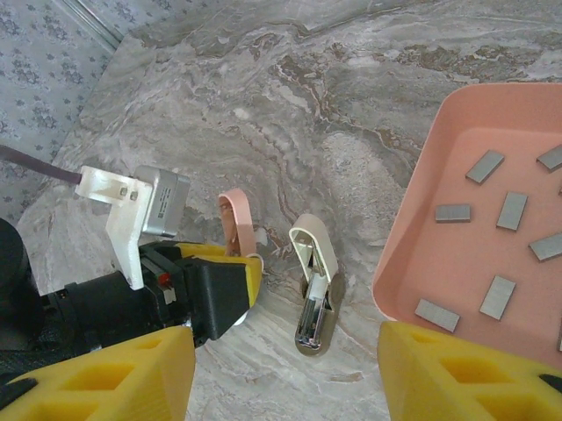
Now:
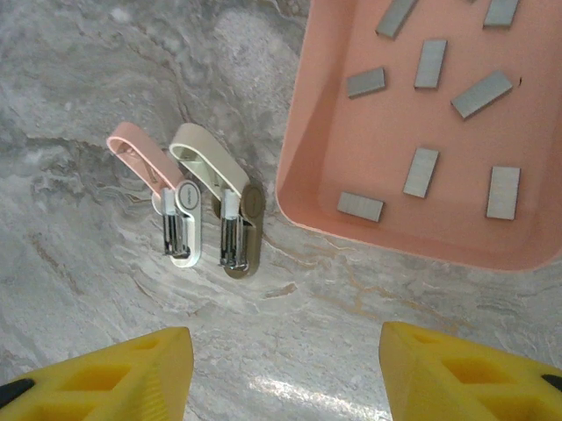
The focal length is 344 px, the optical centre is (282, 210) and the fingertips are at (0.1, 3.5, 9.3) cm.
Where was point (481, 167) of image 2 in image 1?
[555, 306]
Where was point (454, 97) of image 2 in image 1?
[531, 241]
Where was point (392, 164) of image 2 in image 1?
[470, 284]
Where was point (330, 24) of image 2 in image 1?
[432, 163]
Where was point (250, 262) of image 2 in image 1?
[323, 343]
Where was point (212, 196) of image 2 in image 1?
[303, 276]
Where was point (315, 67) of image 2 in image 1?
[417, 193]
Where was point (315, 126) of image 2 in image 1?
[407, 238]
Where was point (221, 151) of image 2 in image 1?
[328, 241]
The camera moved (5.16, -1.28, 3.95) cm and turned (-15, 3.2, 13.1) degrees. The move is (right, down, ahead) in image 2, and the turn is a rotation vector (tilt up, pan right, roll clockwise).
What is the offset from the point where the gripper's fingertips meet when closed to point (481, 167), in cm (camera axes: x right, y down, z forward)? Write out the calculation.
Same point in image 1: (555, 306)
Lens distortion: small
Corrected for the turn = (555, 306) rotated by (15, -3.2, -13.1) degrees = (525, 154)
Shift in x = 525 - 481 = 44 px
Pixels from centre = 525 - 282 = 243 px
Depth = (focal length * move right - pixels from centre * move ahead) / shift = (344 * 5.16 - 243 * 3.95) / 44 = (1775.04 - 959.85) / 44 = 815.19 / 44 = 18.5 cm
Right of the camera: about 10.8 cm
Down from the camera: about -2.4 cm
Offset = (right, down, depth) - fingertips = (10.8, -2.4, 18.5) - (0.1, 3.5, 9.3) = (10.7, -5.9, 9.2) cm
Is that point where the fingertips would close? no
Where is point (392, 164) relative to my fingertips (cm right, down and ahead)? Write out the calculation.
Same point in image 1: (470, 284)
Lens distortion: small
Corrected for the turn = (470, 284) rotated by (15, -3.2, -13.1) degrees = (446, 152)
Shift in x = 446 - 392 = 54 px
Pixels from centre = 446 - 282 = 164 px
Depth = (focal length * move right - pixels from centre * move ahead) / shift = (344 * 5.16 - 164 * 3.95) / 54 = (1775.04 - 647.8) / 54 = 1127.24 / 54 = 20.9 cm
Right of the camera = (x - centre x) * depth / focal length = (392 - 282) * 20.9 / 344 = 6.7 cm
Down from the camera = (y - centre y) * depth / focal length = (164 - 210) * 20.9 / 344 = -2.8 cm
Offset = (right, down, depth) - fingertips = (6.7, -2.8, 20.9) - (0.1, 3.5, 9.3) = (6.6, -6.3, 11.6) cm
Is that point where the fingertips would close? no
